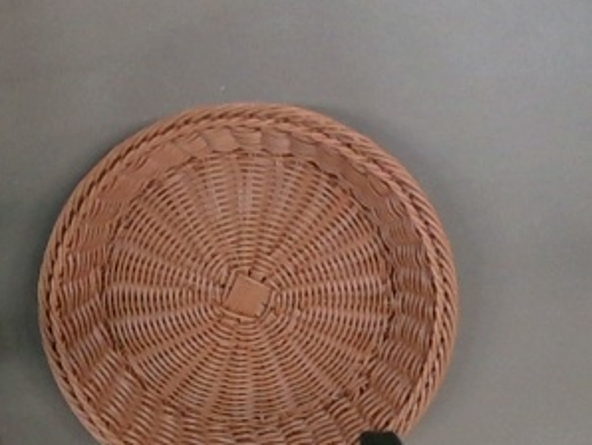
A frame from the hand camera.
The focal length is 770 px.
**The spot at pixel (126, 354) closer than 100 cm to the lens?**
Yes

